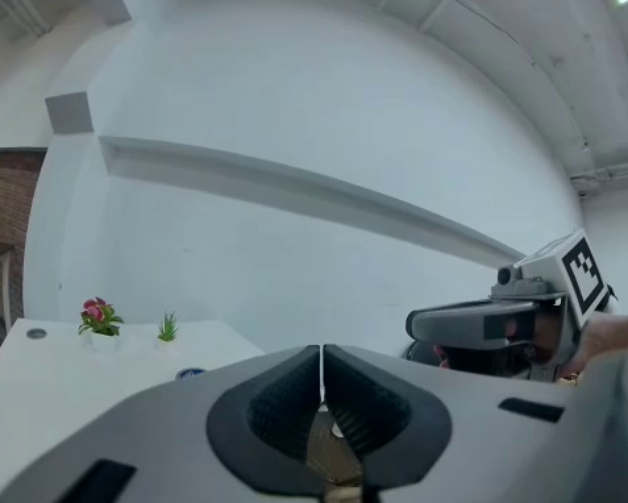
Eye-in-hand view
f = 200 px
Prompt: how much behind the point at (369, 433) is the point at (217, 312)
Reply in plain English.
Response: The difference in camera distance, the point at (217, 312) minus the point at (369, 433), is 79 centimetres.

Prompt: how much behind the point at (316, 277) is the point at (454, 265)
Reply in plain English.
Response: The difference in camera distance, the point at (454, 265) minus the point at (316, 277), is 18 centimetres.

Prompt: how much behind the point at (169, 99) is the point at (435, 129)
Reply in plain English.
Response: The difference in camera distance, the point at (435, 129) minus the point at (169, 99), is 24 centimetres.

Prompt: Tell me if the point at (395, 362) is nearer to the camera than 19 centimetres. Write 1 for yes and 0 for no.
Response: 1

